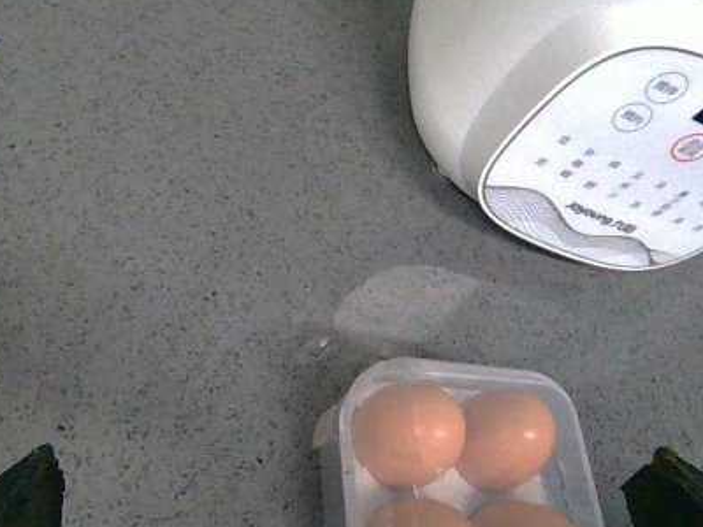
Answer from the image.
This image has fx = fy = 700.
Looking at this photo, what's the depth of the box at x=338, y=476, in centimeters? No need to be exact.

The camera is 27 centimeters from the box at x=338, y=476.

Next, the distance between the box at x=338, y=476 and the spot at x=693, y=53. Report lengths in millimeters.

Roughly 225 millimeters in a straight line.

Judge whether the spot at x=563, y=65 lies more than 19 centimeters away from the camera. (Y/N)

Y

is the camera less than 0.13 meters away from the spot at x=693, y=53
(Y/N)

N

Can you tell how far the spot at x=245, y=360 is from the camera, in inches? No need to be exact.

The spot at x=245, y=360 sits about 12 inches away.

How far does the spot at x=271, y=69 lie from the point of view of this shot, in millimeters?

Approximately 413 millimeters.

